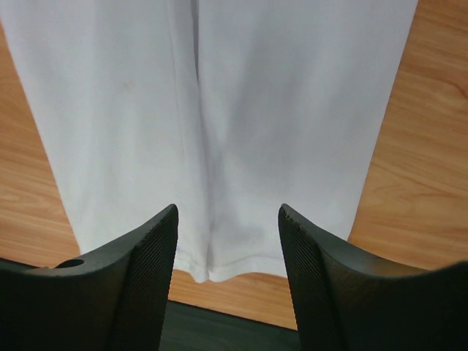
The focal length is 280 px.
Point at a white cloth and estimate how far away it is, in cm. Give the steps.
Position in the image: (228, 110)
Endpoints: (42, 140), (375, 140)
Span in the image = 375 − 42 = 333 px
Physical span ≈ 22.2 cm
Distance from the camera = focal length × physical span ÷ span in the image = 280 × 22.2 ÷ 333 = 18.7 cm
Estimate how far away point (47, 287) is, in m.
0.045
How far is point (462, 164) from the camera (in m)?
0.179
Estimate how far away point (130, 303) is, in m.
0.081
